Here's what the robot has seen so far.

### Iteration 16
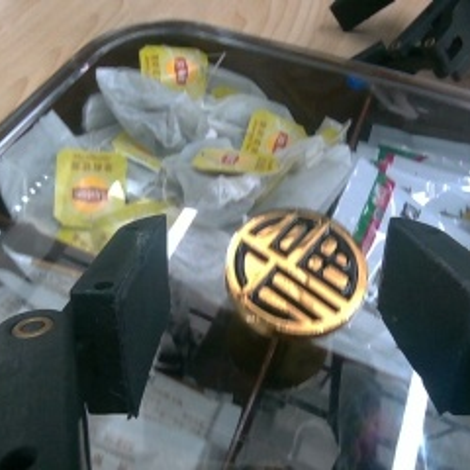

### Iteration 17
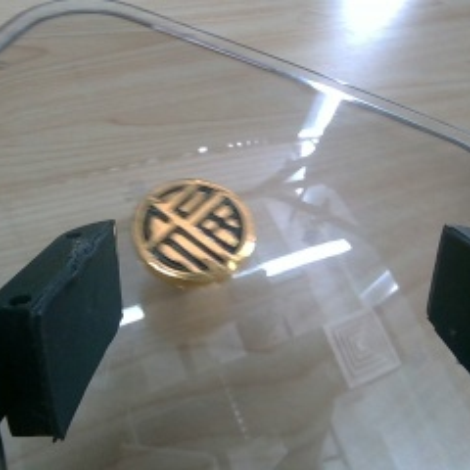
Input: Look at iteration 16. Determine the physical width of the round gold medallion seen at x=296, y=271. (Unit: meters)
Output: 0.032
